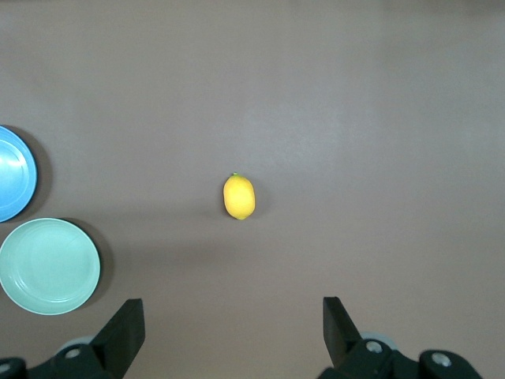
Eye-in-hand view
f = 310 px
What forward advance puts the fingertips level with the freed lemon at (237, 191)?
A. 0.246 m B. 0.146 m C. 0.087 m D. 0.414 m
D
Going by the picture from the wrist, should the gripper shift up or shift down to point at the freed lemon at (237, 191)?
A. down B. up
B
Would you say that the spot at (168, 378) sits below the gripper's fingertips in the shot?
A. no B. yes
B
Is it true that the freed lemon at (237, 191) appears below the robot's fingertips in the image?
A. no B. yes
A
